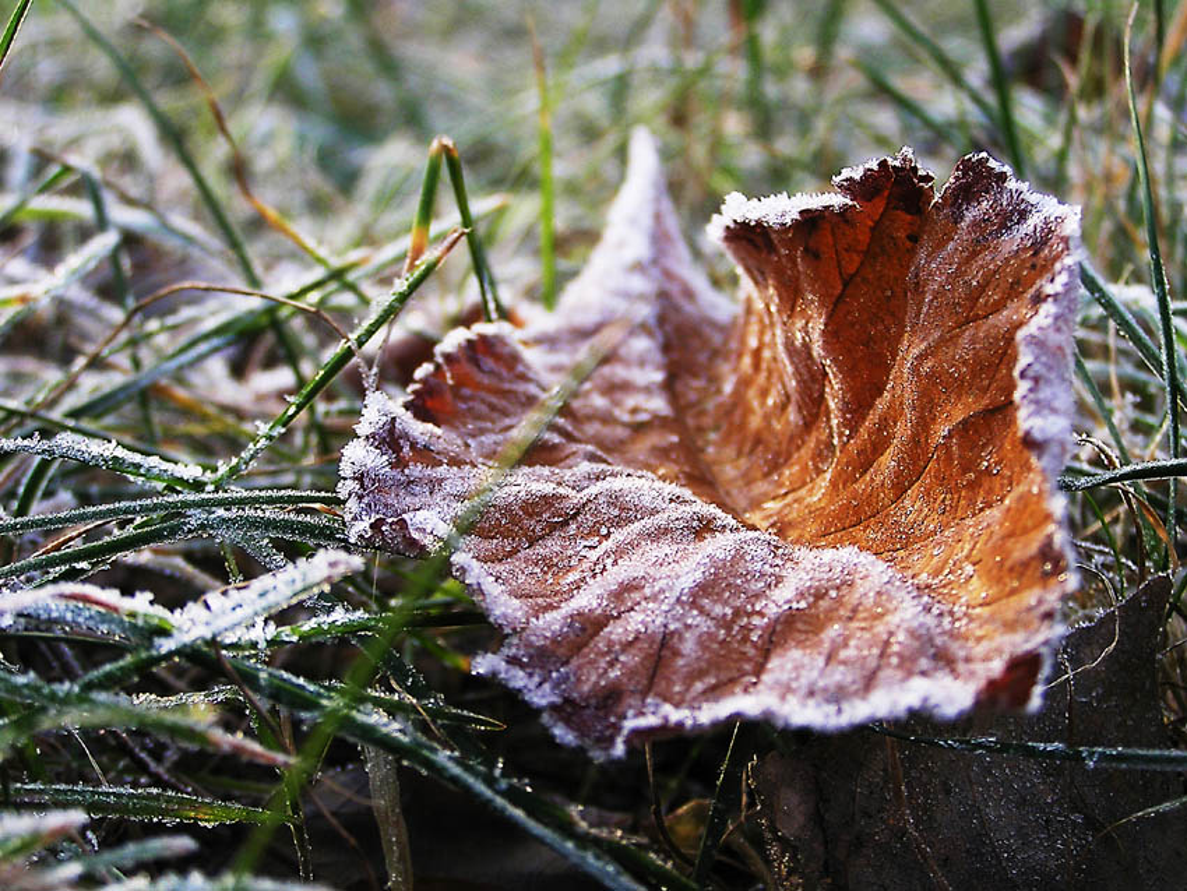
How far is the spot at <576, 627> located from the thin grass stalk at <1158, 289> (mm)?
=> 68
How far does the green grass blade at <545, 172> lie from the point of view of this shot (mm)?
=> 197
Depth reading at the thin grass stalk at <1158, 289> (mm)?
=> 142
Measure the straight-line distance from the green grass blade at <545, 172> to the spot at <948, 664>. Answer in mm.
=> 109
